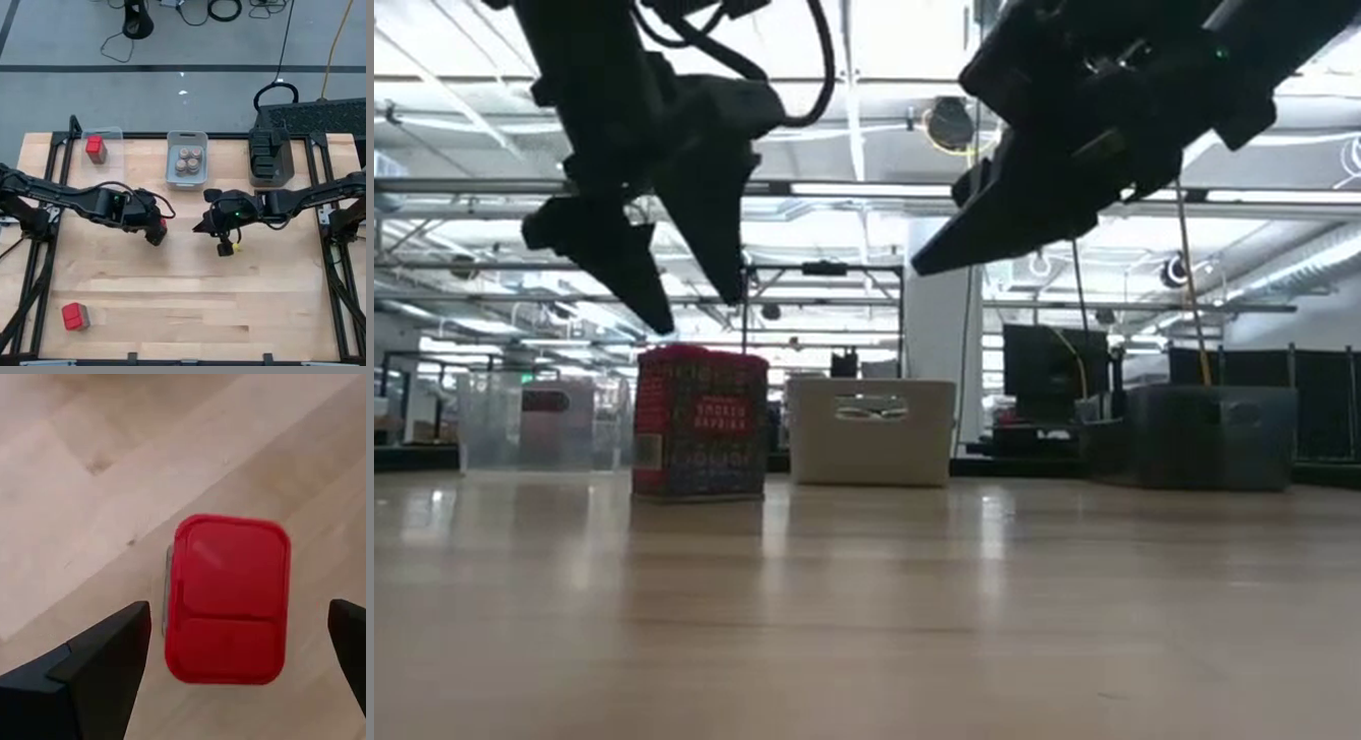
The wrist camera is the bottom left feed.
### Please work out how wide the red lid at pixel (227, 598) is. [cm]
Roughly 4.7 centimeters

